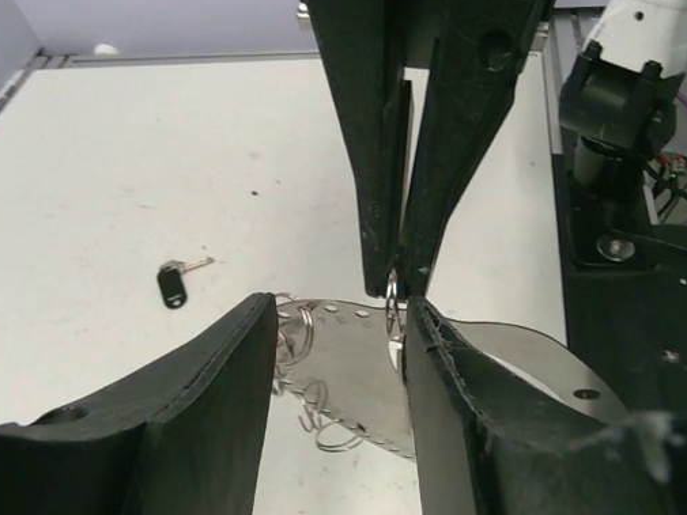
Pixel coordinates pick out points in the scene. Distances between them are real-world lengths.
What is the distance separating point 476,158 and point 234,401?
0.088 metres

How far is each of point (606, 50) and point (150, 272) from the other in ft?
1.476

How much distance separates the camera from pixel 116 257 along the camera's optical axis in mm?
602

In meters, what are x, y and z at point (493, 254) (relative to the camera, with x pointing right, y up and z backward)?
(0.137, 0.003, -0.533)

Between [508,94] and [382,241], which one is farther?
[382,241]

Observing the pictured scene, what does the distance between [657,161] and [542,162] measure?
0.110 m

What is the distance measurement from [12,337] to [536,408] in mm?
588

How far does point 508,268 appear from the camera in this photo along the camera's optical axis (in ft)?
1.713

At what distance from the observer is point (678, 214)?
0.528 m

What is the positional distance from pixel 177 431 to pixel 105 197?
0.643 metres

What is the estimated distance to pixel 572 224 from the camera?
531mm

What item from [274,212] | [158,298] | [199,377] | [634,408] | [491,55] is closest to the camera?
[199,377]

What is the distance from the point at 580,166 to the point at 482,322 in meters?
0.177

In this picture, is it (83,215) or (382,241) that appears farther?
(83,215)

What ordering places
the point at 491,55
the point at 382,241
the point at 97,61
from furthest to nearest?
the point at 97,61
the point at 382,241
the point at 491,55

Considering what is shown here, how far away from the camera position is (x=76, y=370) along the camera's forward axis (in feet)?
1.726

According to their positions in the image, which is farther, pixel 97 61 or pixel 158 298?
pixel 97 61

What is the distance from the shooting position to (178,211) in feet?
2.062

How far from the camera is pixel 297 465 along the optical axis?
44.3cm

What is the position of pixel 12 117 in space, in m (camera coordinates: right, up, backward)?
(-0.441, 0.187, -0.787)

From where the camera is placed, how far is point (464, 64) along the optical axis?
5.27 inches

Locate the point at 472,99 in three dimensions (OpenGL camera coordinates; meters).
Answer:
(0.031, 0.038, -0.139)

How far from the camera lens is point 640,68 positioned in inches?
16.69
